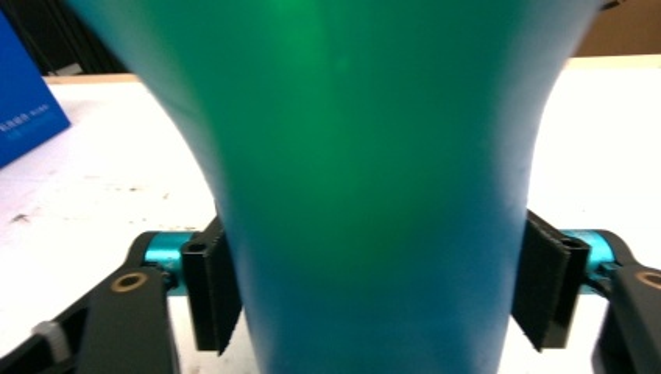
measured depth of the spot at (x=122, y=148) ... 11.8 inches
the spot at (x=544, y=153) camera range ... 9.1 inches
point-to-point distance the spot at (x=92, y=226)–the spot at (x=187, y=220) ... 2.5 inches
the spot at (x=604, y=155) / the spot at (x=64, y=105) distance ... 21.2 inches
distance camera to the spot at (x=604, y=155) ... 8.8 inches
